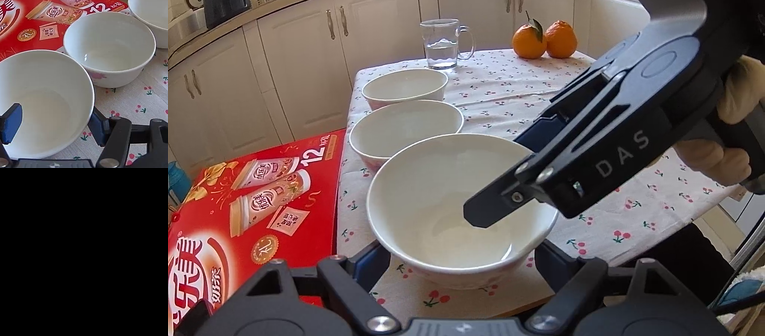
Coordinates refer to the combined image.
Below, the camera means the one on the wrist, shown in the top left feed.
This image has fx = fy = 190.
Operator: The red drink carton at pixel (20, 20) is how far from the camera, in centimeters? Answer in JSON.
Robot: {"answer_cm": 39}
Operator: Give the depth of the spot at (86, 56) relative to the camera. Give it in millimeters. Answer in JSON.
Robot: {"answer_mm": 257}
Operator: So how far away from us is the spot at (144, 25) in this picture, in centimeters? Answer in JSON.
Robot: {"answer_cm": 22}
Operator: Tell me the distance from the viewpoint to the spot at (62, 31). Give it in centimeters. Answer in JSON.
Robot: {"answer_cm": 35}
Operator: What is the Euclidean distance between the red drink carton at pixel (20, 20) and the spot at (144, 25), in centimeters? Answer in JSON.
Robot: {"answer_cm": 28}
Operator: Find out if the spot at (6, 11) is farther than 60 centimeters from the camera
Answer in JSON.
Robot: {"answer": false}
